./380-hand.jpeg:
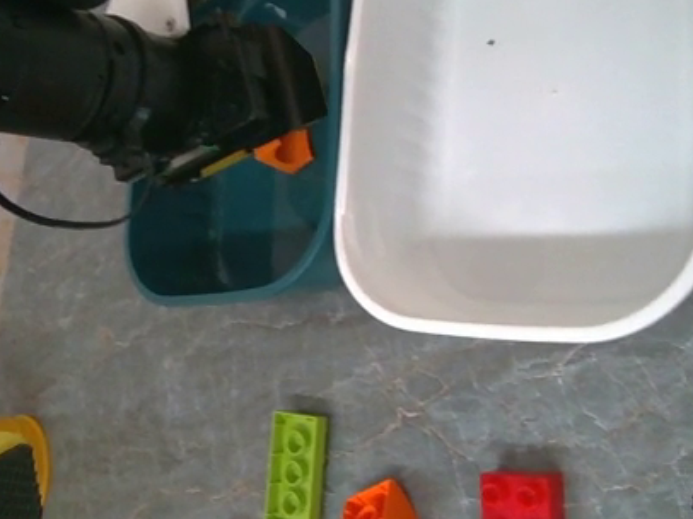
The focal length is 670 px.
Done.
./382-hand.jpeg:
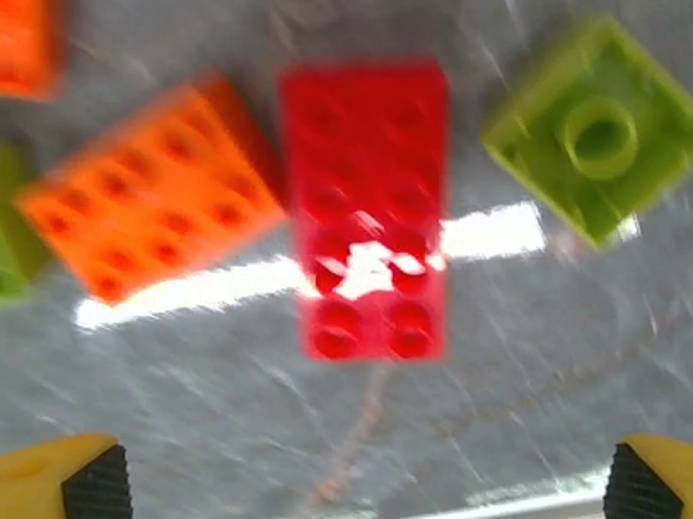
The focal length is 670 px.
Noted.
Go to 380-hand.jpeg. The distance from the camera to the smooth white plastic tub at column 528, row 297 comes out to 315 millimeters.
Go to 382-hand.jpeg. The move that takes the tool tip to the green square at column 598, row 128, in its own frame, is 44 millimeters right, 31 millimeters up and 53 millimeters forward.
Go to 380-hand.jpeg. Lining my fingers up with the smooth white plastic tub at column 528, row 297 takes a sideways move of 77 millimeters right.
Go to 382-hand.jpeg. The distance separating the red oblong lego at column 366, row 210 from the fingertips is 54 millimeters.
